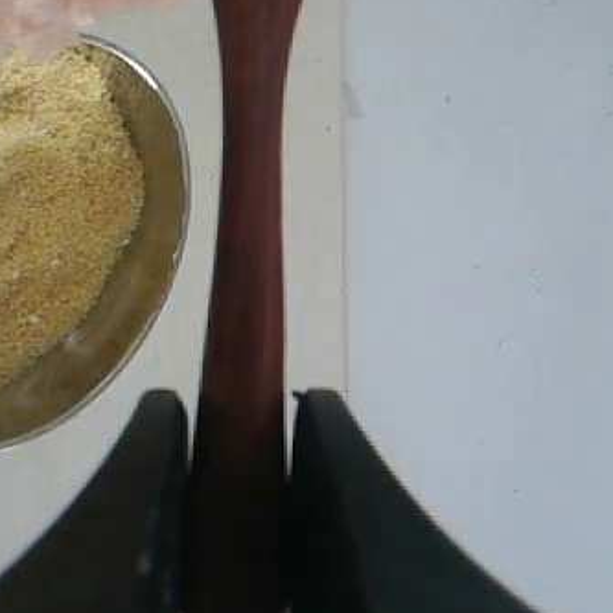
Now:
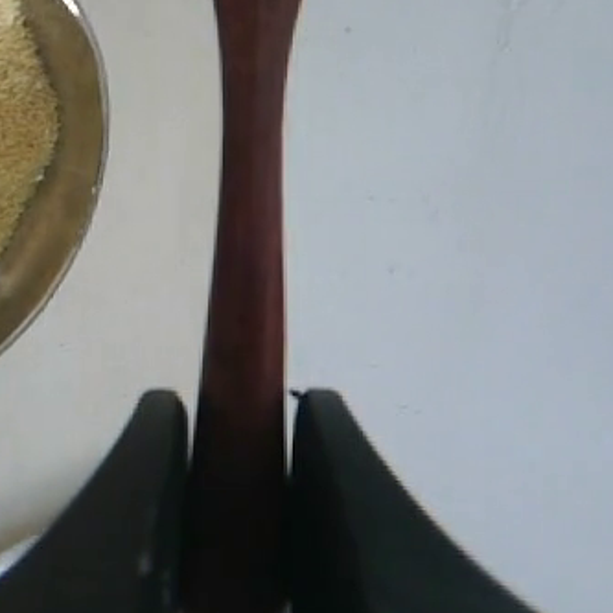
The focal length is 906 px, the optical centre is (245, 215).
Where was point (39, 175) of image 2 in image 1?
[126, 239]
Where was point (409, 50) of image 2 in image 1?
[510, 118]
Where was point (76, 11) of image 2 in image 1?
[155, 86]
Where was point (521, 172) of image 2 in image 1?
out of view
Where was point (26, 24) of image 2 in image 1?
[113, 100]
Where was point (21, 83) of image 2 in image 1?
[108, 153]
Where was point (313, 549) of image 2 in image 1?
on the gripper
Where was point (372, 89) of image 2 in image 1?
[474, 157]
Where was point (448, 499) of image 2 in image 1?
[567, 590]
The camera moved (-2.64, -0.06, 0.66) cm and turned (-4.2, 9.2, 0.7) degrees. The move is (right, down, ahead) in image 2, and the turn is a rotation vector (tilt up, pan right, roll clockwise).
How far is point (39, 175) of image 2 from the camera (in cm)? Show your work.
Same point in image 1: (126, 239)
Lens distortion: small
Without the rotation = (126, 239) rotated by (4.2, -9.2, -0.7) degrees = (-27, 175)
Disparity in x = -27 - 39 = -66 px
Pixels from centre = -27 - 245 = -272 px
Depth = (focal length * move right - pixels from centre * move ahead) / disparity = (906 * (-2.64) - (-272) * 0.66) / (-66) = (-2391.84 - (-179.52)) / (-66) = -2212.32 / (-66) = 33.5 cm
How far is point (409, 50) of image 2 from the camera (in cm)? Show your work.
Same point in image 1: (510, 118)
Lens distortion: small
Without the rotation = (510, 118) rotated by (4.2, -9.2, -0.7) degrees = (358, 52)
Disparity in x = 358 - 409 = -51 px
Pixels from centre = 358 - 245 = 113 px
Depth = (focal length * move right - pixels from centre * move ahead) / disparity = (906 * (-2.64) - 113 * 0.66) / (-51) = (-2391.84 - 74.58) / (-51) = -2466.42 / (-51) = 48.4 cm
